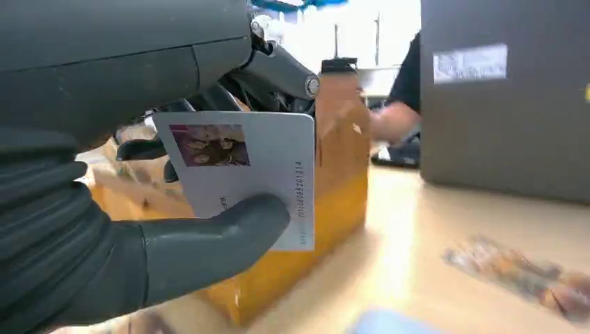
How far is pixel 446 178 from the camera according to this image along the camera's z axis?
0.37 m

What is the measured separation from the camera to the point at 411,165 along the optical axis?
464 millimetres
